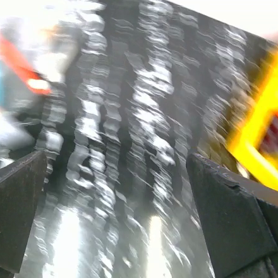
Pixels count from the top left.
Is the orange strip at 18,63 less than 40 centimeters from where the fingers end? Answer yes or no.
yes
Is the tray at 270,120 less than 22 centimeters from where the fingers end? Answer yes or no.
no
